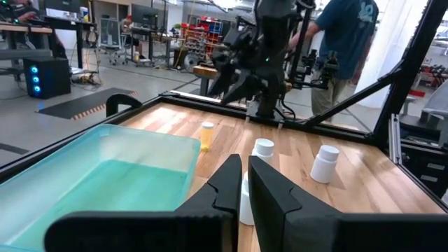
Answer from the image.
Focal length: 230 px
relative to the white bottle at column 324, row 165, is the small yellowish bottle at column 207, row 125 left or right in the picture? Left
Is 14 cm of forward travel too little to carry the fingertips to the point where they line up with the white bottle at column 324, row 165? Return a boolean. True
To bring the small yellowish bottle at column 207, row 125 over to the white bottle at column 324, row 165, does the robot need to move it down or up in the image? Down
